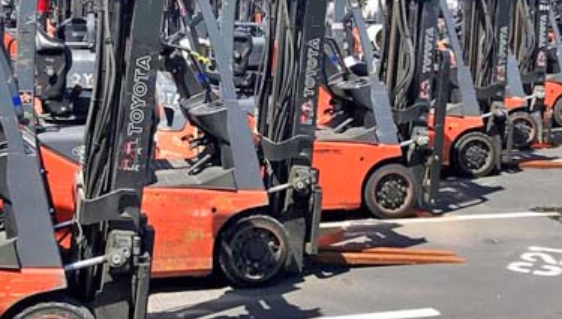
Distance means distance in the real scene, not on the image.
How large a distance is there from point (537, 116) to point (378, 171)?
5584 millimetres

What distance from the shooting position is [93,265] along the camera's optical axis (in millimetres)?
5099

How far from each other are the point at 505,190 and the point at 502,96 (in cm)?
147

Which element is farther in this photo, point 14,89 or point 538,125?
point 538,125

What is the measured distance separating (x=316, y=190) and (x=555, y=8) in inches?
451

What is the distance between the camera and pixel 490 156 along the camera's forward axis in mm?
12043

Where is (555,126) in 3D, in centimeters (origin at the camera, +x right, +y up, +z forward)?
(487, 59, 1662)

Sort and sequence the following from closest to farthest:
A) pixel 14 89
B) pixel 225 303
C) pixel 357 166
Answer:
pixel 14 89 → pixel 225 303 → pixel 357 166

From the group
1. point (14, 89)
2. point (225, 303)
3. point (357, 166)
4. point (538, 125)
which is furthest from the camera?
point (538, 125)

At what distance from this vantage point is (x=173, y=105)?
846 cm

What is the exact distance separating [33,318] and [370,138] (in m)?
5.08

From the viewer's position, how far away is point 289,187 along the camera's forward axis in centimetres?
726

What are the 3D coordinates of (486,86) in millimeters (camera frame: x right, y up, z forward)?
(2678, 958, 12187)

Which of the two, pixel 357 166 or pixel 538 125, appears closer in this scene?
pixel 357 166

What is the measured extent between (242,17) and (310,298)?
7.73 m

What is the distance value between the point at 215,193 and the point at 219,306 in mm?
825

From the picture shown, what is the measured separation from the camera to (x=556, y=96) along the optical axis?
54.1ft

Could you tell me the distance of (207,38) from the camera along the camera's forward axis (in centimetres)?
744

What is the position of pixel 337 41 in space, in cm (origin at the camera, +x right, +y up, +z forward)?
(63, 131, 1034)

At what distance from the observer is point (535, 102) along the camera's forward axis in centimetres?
1407

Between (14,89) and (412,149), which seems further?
(412,149)

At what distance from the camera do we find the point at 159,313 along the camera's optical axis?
659 centimetres

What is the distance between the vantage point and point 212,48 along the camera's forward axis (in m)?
7.04
